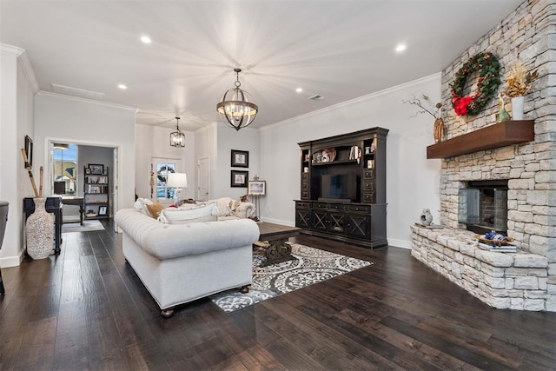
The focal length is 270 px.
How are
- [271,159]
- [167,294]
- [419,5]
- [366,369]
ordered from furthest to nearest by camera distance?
[271,159], [419,5], [167,294], [366,369]

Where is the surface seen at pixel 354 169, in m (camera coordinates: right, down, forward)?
(1.63, -0.33, 5.68)

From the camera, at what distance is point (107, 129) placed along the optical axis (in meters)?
5.99

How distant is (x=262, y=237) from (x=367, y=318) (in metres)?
1.69

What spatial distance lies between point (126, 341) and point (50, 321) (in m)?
0.81

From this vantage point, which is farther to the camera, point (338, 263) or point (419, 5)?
point (338, 263)

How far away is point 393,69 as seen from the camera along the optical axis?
4.25 meters

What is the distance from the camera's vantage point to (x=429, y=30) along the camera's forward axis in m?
3.21

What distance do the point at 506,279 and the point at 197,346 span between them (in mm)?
2837

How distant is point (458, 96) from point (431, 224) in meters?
1.95

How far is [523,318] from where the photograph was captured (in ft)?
7.67

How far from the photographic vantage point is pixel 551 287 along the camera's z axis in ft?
8.21

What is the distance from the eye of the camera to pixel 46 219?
161 inches

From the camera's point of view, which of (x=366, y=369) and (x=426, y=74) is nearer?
(x=366, y=369)

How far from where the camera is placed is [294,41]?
11.1ft

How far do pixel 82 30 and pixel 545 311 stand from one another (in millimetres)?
5751

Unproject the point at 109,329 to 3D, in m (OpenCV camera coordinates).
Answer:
(-1.33, 1.14, 2.10)

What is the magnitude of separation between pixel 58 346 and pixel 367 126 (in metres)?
5.50

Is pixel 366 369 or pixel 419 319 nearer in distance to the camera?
pixel 366 369

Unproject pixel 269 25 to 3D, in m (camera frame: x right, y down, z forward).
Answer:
(-0.10, -1.84, 3.06)

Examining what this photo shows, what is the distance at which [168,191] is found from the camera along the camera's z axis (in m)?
8.41

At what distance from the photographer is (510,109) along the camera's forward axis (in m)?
2.94

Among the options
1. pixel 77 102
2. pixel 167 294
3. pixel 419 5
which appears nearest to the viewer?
pixel 167 294
